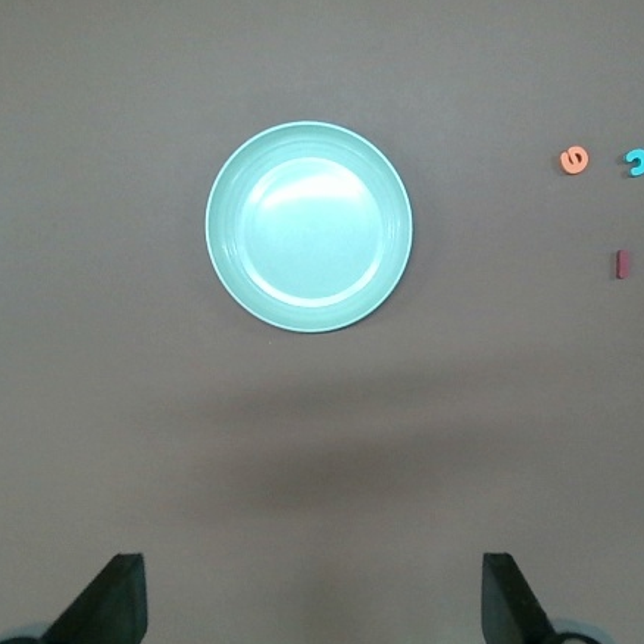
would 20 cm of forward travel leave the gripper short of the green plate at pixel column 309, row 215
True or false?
True

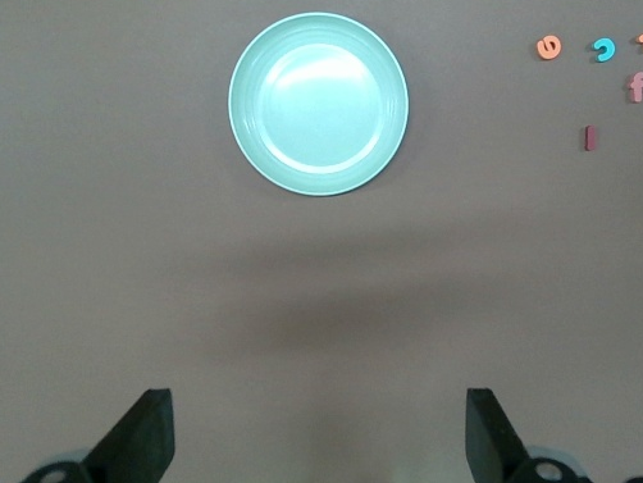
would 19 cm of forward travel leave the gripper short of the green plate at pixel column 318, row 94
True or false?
True

